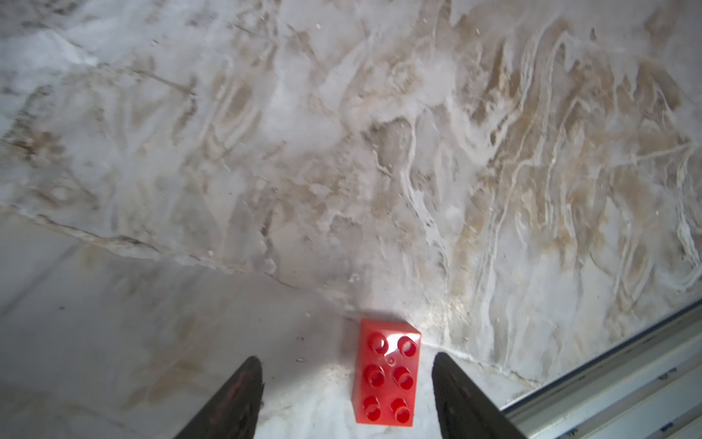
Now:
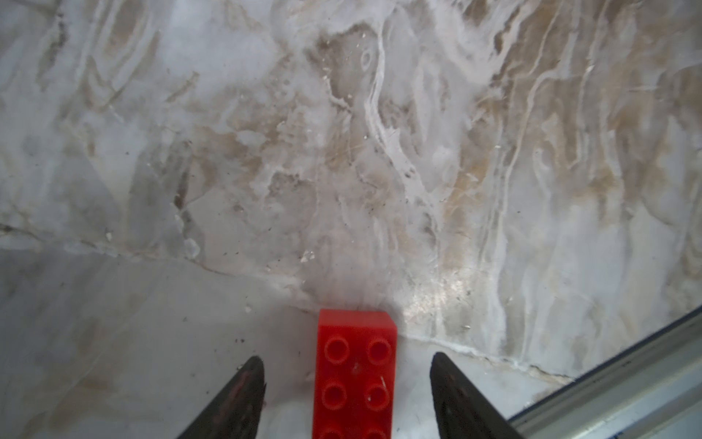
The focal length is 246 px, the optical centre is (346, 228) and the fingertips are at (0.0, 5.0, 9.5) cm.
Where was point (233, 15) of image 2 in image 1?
[314, 104]
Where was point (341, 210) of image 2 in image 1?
[380, 245]
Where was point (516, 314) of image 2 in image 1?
[501, 331]
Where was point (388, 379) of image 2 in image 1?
[414, 370]
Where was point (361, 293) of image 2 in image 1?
[391, 308]
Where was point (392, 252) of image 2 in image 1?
[414, 279]
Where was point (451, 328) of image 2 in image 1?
[455, 339]
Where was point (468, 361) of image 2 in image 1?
[466, 365]
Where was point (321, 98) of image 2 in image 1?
[371, 165]
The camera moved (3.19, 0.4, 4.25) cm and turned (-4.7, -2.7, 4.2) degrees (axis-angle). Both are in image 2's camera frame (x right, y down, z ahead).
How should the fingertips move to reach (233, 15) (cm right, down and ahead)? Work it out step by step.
Same point in image 1: (314, 104)
Lens distortion: small
Corrected for the turn = (314, 104) rotated by (4.7, 2.7, -4.2) degrees = (314, 81)
Shift in x = 314 - 233 = 81 px
Pixels from centre = 314 - 346 = -32 px
Depth = (focal length * move right - pixels from centre * move ahead) / shift = (246 * 3.19 - (-32) * 4.25) / 81 = (784.74 - (-136)) / 81 = 920.74 / 81 = 11.4 cm
Right of the camera ≈ -5.2 cm
Down from the camera ≈ -9.3 cm
Offset = (right, down, depth) - fingertips = (-5.2, -9.3, 11.4) - (0.0, 5.0, 9.5) = (-5.2, -14.3, 1.9) cm
Would the fingertips close on that exact spot? no
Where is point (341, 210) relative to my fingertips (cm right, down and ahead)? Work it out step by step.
Same point in image 1: (380, 245)
Lens distortion: small
Corrected for the turn = (380, 245) rotated by (4.7, 2.7, -4.2) degrees = (392, 222)
Shift in x = 392 - 341 = 51 px
Pixels from centre = 392 - 346 = 46 px
Depth = (focal length * move right - pixels from centre * move ahead) / shift = (246 * 3.19 - 46 * 4.25) / 51 = (784.74 - 195.5) / 51 = 589.24 / 51 = 11.6 cm
Right of the camera = (x - centre x) * depth / focal length = (341 - 346) * 11.6 / 246 = -0.2 cm
Down from the camera = (y - centre y) * depth / focal length = (210 - 228) * 11.6 / 246 = -0.8 cm
Offset = (right, down, depth) - fingertips = (-0.2, -0.8, 11.6) - (0.0, 5.0, 9.5) = (-0.2, -5.8, 2.1) cm
Would the fingertips close on that exact spot? no
